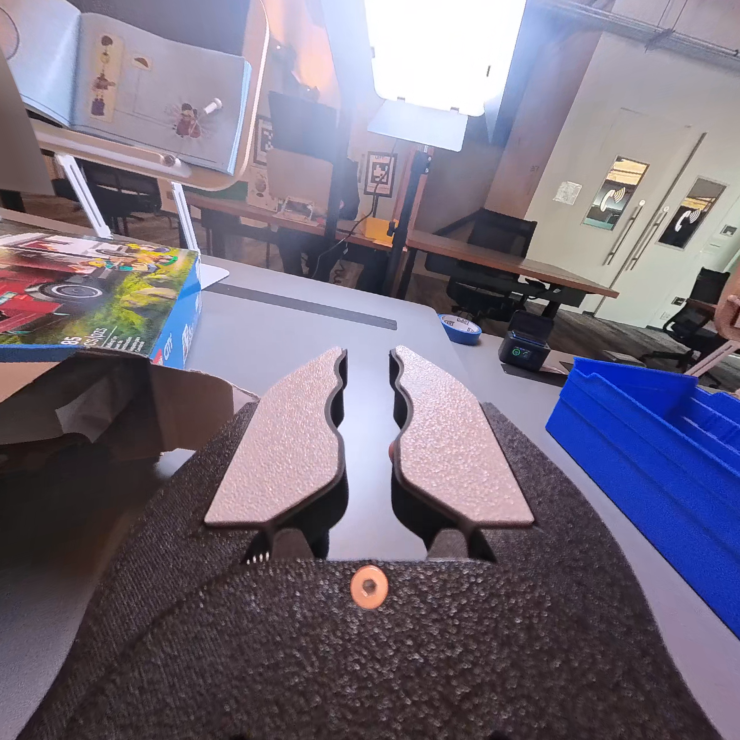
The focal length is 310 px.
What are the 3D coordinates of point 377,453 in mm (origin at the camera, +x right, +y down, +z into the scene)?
(6, 70, 260)

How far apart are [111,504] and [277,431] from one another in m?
0.166

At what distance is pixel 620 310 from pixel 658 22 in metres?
3.241

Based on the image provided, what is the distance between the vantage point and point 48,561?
14.9cm

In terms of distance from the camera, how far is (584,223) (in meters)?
4.249

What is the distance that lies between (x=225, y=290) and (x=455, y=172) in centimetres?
509.1

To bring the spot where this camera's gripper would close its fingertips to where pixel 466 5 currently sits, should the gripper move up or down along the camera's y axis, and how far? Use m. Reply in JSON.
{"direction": "up", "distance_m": 0.479}

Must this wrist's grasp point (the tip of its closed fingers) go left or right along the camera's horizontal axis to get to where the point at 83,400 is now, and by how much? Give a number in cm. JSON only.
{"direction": "left", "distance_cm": 17.2}

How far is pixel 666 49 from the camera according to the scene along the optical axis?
336.8cm

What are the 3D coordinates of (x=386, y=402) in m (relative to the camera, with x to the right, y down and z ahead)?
(0.017, 0.035, 0.328)

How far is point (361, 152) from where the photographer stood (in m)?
2.586

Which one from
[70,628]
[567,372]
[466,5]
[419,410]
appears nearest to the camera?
[419,410]

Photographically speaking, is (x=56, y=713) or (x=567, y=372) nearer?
(x=56, y=713)

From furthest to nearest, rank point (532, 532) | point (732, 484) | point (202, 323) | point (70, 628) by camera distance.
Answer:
point (202, 323), point (732, 484), point (70, 628), point (532, 532)

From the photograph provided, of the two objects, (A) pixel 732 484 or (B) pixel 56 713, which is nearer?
(B) pixel 56 713

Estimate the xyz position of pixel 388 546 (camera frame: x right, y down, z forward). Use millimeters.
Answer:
(11, 110, 193)

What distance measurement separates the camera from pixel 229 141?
0.377 metres

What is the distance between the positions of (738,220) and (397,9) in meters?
6.334

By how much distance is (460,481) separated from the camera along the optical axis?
71 millimetres

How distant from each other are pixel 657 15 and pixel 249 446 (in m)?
5.680

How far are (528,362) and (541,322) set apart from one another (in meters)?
0.085

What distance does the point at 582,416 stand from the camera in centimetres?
35.8

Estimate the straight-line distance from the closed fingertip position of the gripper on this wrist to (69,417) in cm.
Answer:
18.2

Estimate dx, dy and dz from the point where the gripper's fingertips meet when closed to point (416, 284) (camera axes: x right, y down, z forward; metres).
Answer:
(0.614, -1.125, 3.957)

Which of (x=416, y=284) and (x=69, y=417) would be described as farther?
(x=416, y=284)

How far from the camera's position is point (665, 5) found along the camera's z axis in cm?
315.6

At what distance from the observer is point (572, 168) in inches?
155.85
